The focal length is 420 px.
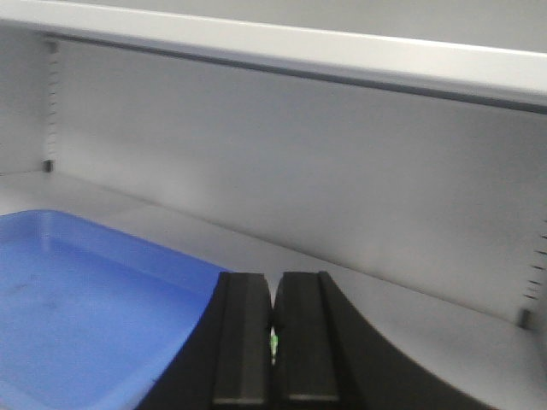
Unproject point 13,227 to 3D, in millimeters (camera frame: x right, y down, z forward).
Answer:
(-318, 44, 527)

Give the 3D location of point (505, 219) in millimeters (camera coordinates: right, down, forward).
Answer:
(299, 36, 545)

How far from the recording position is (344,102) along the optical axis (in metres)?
0.61

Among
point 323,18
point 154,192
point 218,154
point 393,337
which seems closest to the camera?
point 393,337

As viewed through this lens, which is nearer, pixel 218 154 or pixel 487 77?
pixel 487 77

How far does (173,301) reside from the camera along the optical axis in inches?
18.21

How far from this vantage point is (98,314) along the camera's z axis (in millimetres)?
413

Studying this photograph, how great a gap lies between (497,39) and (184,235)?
506 mm

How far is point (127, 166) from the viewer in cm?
80.5

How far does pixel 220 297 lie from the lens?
0.327ft

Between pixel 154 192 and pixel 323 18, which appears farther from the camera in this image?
pixel 154 192

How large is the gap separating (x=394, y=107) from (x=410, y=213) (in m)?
0.15

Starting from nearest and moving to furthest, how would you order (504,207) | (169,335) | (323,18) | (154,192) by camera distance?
(169,335), (504,207), (323,18), (154,192)

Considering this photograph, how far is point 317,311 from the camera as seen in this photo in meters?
0.10

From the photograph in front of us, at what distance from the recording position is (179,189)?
763mm

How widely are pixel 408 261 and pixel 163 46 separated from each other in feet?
1.47

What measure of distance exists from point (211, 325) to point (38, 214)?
55.5 centimetres

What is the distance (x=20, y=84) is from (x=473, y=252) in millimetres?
813

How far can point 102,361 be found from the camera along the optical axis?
346 mm

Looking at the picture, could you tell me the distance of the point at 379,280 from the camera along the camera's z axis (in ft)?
2.02

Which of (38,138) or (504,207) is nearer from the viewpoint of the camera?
(504,207)

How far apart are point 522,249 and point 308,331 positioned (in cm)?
54.8

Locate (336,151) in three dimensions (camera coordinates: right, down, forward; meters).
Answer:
(0.096, -0.060, 0.629)
